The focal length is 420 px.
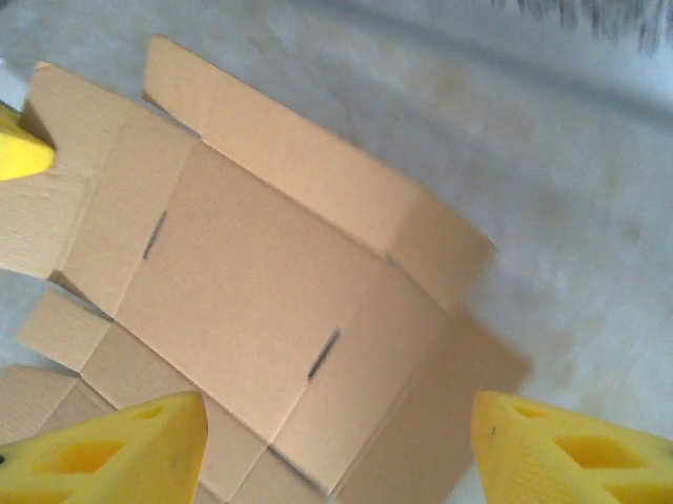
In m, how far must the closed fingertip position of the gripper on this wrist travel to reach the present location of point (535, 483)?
0.042

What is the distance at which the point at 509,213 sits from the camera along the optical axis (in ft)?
1.034

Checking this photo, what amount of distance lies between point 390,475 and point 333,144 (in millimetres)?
203

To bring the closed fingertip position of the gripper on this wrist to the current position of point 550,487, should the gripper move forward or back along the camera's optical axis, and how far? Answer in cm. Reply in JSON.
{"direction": "back", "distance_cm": 3.2}

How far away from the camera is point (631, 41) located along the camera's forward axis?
307 mm

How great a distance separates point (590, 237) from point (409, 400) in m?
0.180

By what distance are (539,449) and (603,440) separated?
0.013m

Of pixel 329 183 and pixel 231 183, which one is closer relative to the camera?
pixel 329 183

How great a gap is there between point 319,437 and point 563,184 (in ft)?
0.849

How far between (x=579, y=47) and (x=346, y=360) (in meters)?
0.312

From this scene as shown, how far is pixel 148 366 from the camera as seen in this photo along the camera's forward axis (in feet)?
0.973

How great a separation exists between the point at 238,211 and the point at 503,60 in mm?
280

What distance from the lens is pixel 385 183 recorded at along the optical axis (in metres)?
0.235

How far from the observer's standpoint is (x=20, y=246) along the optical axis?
0.938 ft

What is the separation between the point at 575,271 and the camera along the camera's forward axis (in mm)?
292

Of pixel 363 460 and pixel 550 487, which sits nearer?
pixel 550 487

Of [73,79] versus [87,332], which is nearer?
[73,79]

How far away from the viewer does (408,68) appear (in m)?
0.379

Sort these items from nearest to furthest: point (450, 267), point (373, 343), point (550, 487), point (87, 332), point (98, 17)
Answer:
point (550, 487)
point (450, 267)
point (373, 343)
point (87, 332)
point (98, 17)

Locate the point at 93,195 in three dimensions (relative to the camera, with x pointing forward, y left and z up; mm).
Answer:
(287, 171, 43)

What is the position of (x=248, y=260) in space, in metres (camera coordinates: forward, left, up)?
(0.274, 0.058, -0.003)

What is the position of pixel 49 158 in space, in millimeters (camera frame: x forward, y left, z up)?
(269, 188, 65)

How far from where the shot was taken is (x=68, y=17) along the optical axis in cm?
49.0

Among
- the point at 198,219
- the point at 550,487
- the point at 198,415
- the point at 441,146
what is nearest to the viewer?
the point at 550,487

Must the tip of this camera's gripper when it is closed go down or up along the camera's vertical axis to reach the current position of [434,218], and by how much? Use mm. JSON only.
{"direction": "up", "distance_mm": 56}

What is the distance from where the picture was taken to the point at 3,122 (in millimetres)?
249

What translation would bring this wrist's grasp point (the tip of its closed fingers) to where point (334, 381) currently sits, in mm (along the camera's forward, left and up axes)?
(170, 2, -44)
